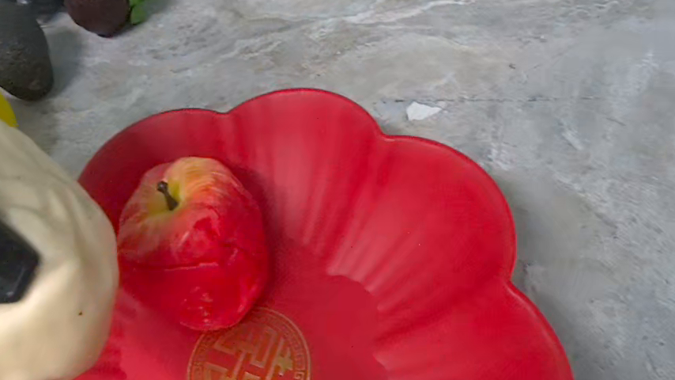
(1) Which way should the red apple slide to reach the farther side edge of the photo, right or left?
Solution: right
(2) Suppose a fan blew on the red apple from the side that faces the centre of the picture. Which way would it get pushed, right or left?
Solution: left
